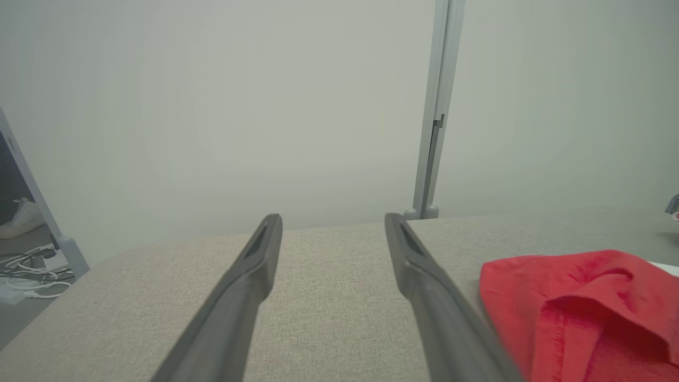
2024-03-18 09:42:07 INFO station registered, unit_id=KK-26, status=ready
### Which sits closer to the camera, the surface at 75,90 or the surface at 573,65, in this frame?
The surface at 75,90.

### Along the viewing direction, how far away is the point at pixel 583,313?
16.4 cm.

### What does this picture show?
Two gripper fingers reach over a beige, textured surface with crumpled fabric at the right, pale panels behind it, and some cables at the far left.

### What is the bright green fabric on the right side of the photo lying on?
The fabric on the right is red, not green, and it lies on a beige, textured surface.

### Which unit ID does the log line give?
The unit ID is KK-26.

